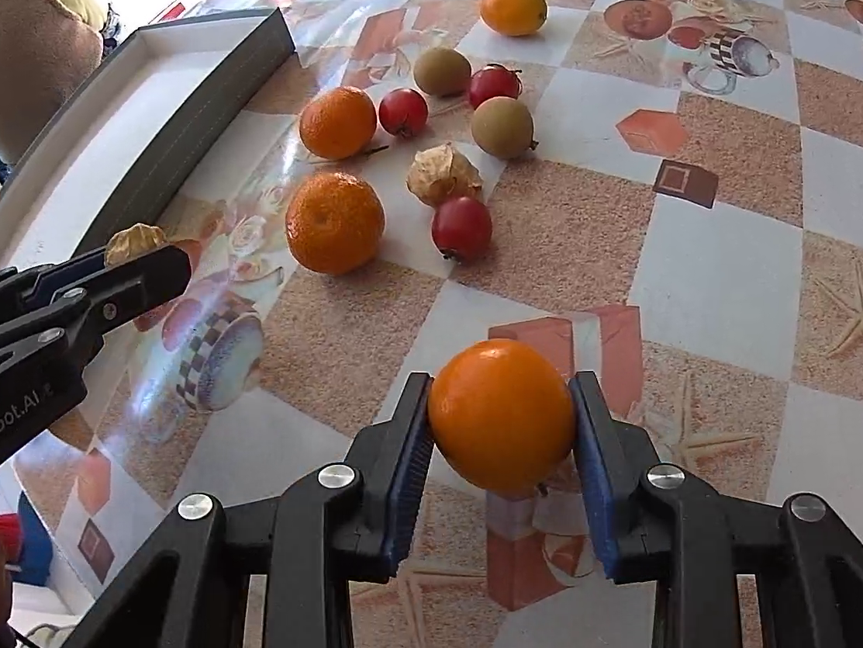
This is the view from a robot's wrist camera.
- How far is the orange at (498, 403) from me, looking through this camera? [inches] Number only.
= 4
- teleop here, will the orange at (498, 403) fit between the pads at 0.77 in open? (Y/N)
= N
